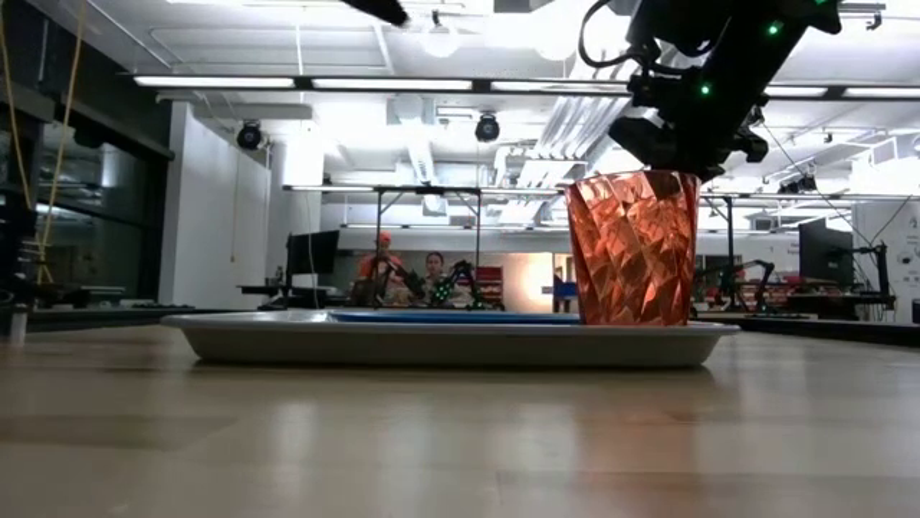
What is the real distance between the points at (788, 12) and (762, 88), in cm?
5.8
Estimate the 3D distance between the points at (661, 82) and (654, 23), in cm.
6.8
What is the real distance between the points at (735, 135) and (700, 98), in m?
0.053
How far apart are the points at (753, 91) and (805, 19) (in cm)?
5.8
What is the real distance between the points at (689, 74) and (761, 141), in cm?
11.2
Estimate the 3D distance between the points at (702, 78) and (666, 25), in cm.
6.1
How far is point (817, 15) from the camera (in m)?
0.363
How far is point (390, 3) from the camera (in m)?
0.422
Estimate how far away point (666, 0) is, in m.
0.377
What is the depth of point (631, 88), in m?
0.461
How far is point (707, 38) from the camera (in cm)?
39.7
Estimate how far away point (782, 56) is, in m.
0.381
